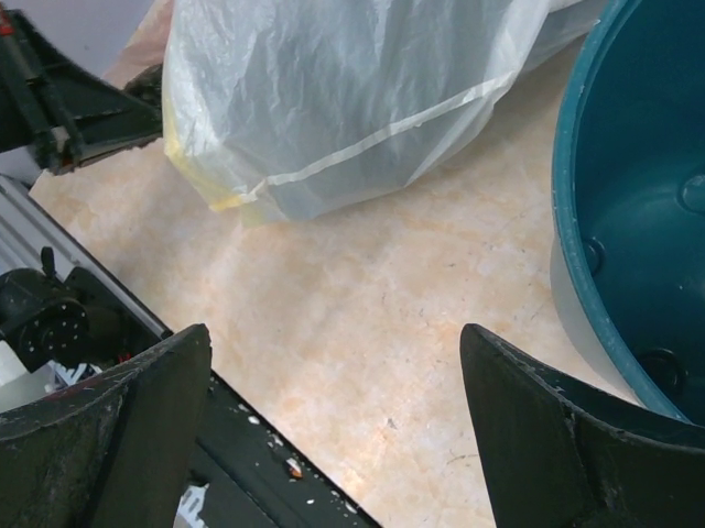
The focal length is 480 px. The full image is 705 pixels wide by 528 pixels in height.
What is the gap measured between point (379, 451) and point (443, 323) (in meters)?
0.132

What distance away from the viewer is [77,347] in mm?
445

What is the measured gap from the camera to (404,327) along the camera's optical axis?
0.451 metres

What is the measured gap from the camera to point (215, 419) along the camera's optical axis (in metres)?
0.489

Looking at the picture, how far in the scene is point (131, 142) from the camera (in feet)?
1.184

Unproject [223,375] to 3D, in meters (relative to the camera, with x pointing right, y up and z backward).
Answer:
(-0.136, -0.117, -0.497)

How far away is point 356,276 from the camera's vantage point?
1.553 ft

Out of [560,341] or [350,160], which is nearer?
[350,160]

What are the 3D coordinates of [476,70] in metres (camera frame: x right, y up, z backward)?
(0.092, 0.143, -0.353)

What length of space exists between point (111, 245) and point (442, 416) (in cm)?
42.8

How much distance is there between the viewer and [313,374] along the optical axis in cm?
46.9

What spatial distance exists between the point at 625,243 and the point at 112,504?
42.5 cm

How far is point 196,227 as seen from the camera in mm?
538

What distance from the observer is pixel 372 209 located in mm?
481

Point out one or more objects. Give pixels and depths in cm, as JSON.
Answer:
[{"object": "table", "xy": [334, 331], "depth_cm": 47.0}]

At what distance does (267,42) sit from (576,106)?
0.741ft

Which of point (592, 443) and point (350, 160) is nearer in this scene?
point (592, 443)

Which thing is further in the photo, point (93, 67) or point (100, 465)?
point (93, 67)
